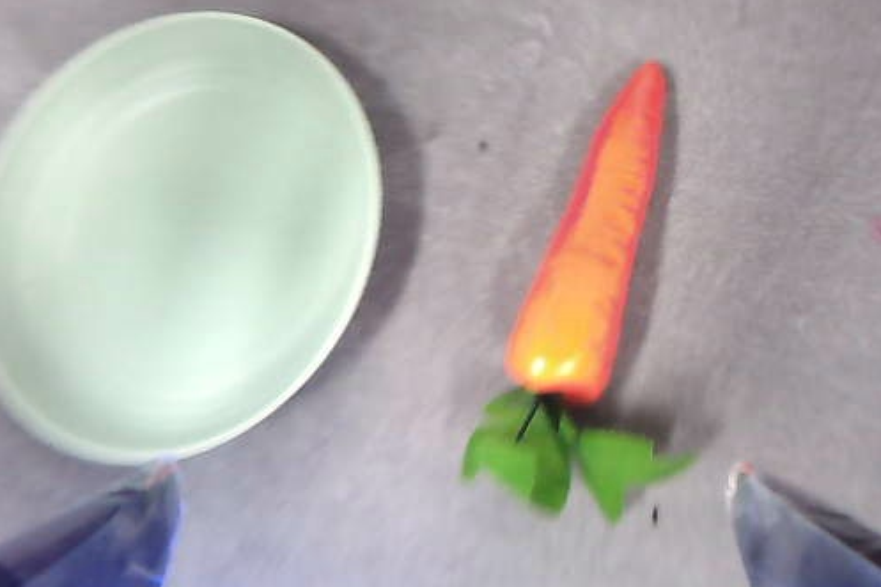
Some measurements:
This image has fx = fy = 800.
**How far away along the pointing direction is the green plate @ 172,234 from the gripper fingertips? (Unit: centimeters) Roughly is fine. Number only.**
24

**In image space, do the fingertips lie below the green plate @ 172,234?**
yes

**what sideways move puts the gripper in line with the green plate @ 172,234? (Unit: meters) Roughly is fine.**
left by 0.13

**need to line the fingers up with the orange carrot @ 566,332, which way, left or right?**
right

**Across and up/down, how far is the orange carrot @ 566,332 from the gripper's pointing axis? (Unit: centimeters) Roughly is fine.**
right by 4 / down by 3

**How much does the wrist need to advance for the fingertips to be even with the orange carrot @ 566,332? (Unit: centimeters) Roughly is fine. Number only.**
14

